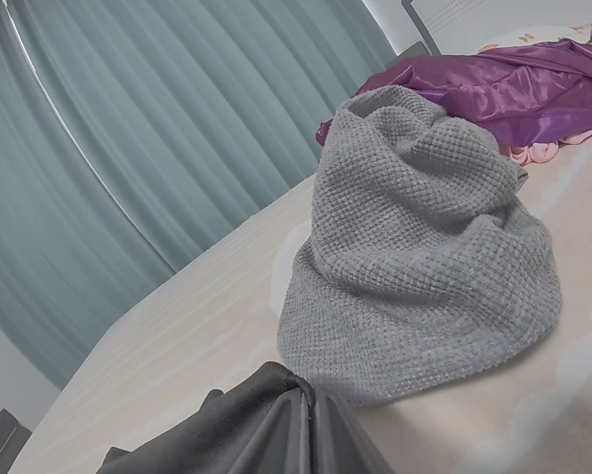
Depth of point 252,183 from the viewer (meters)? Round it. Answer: 1.36 meters
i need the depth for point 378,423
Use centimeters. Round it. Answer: 10 centimeters
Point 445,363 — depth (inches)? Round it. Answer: 3 inches
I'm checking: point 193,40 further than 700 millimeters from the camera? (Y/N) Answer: Y
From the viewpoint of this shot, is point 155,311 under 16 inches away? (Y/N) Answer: N
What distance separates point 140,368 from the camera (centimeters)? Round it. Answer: 34 centimeters
